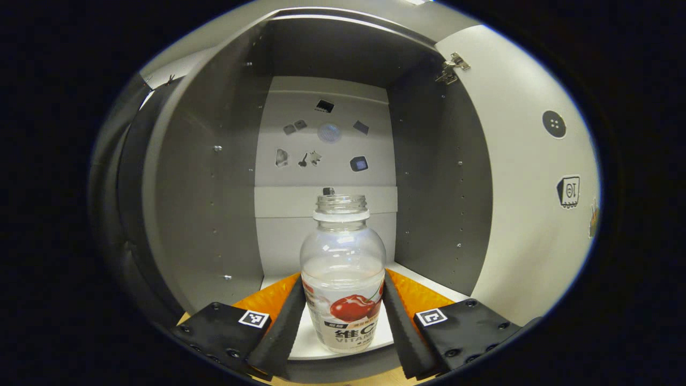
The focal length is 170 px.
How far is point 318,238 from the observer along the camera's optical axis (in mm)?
118

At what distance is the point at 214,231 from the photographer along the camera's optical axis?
0.159 m

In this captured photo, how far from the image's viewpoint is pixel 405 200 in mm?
403

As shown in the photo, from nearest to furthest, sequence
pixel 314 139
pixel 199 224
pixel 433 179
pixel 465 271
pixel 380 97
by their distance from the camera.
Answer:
pixel 199 224, pixel 465 271, pixel 433 179, pixel 314 139, pixel 380 97

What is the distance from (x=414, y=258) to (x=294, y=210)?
314 mm

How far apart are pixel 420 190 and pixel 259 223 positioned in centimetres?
37.2

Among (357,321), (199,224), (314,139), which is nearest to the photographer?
(357,321)

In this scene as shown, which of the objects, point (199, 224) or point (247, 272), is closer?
point (199, 224)

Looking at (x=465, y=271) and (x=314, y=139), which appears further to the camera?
(x=314, y=139)

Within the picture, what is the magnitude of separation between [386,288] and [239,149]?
0.300 m

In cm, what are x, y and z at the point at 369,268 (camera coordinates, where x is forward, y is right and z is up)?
(10.9, 2.0, -5.8)

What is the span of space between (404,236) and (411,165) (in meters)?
0.204

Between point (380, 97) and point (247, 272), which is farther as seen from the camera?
point (380, 97)

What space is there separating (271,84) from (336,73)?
19.2 cm

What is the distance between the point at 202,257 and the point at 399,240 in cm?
43.2

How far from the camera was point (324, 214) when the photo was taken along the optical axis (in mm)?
115

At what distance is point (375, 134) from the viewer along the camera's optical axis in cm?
43.5

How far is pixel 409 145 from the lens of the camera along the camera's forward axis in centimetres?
37.8

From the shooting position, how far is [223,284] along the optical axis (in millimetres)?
149

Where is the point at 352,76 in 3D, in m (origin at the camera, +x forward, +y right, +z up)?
(0.400, 0.035, 0.405)

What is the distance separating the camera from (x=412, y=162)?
37.4cm

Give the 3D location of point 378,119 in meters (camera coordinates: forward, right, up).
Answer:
(0.442, 0.108, 0.249)

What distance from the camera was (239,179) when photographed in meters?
0.258
